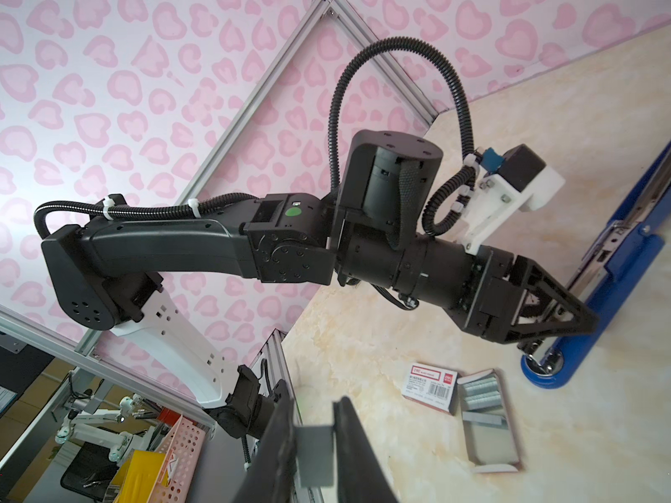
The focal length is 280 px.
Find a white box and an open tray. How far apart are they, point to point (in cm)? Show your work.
White box: pixel (429, 385), depth ≈ 32.2 cm
Open tray: pixel (488, 449), depth ≈ 25.2 cm
Gap in the image plane ≈ 3.3 cm
Depth gap = 32.2 − 25.2 = 7.0 cm
Straight-line distance = √(gap in the image plane² + depth gap²) = √(3.3² + 7.0²) = 7.7 cm
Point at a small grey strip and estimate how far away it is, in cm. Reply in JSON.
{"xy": [313, 453], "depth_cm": 8.1}
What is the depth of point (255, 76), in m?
0.701
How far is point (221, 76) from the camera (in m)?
0.684
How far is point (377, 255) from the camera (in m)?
0.242
